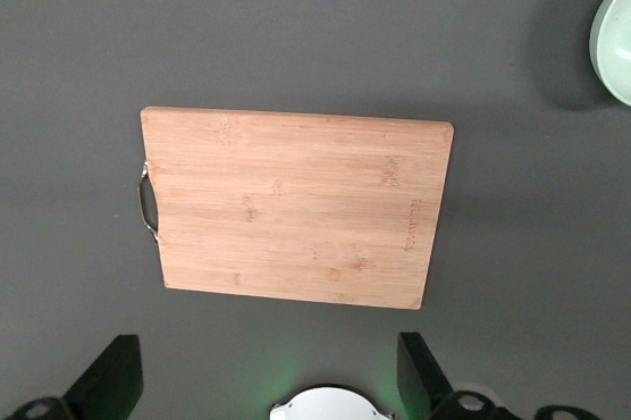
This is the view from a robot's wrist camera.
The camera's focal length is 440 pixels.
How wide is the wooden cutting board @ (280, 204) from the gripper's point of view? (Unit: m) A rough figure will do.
Around 0.32 m across.
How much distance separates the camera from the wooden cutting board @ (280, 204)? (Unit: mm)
I'd estimate 503 mm.
